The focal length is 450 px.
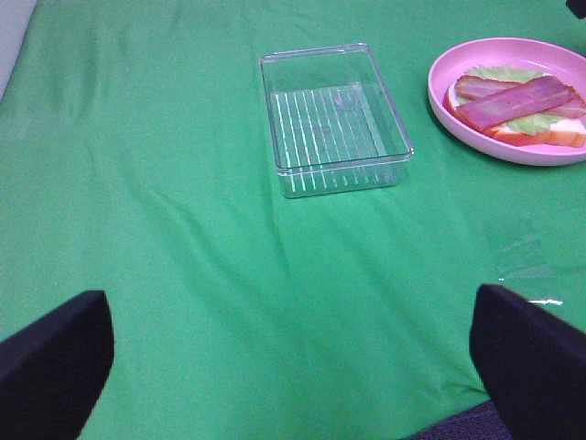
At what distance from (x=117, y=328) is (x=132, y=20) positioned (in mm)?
494

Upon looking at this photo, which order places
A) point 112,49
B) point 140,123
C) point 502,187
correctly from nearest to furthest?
point 502,187 < point 140,123 < point 112,49

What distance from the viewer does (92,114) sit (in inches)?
21.66

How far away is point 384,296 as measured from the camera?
386mm

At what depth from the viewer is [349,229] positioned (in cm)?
43.1

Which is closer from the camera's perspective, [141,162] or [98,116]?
[141,162]

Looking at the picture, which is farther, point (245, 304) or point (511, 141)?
point (511, 141)

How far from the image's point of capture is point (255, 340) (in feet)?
1.20

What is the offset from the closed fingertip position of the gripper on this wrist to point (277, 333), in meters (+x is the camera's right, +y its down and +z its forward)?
(-0.011, 0.077, 0.248)

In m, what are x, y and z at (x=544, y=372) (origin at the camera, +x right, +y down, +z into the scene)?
(0.051, 0.035, 0.092)

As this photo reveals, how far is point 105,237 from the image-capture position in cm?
43.5

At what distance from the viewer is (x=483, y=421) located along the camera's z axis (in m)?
0.32

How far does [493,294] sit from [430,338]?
0.27m

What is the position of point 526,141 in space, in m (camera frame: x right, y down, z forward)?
(0.246, -0.061, 0.475)

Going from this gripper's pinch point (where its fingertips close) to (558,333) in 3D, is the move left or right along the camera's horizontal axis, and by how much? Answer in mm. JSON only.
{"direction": "right", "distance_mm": 54}

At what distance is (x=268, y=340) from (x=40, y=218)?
10.40 inches

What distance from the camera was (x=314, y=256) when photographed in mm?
413

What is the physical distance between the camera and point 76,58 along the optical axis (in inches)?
24.66

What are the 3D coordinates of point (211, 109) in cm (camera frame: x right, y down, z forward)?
(-9.6, -11.0, 54.9)

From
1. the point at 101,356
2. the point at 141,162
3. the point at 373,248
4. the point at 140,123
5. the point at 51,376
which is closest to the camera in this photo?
the point at 51,376

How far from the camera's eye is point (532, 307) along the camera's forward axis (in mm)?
103

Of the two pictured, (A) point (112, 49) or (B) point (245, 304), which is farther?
(A) point (112, 49)

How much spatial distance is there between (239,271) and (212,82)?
0.28 m

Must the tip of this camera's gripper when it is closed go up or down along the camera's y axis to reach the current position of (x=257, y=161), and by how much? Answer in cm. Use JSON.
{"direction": "up", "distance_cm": 7.3}

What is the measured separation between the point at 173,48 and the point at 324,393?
1.639 ft

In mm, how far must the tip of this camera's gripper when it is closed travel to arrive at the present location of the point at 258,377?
251

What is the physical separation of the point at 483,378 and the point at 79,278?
379 mm
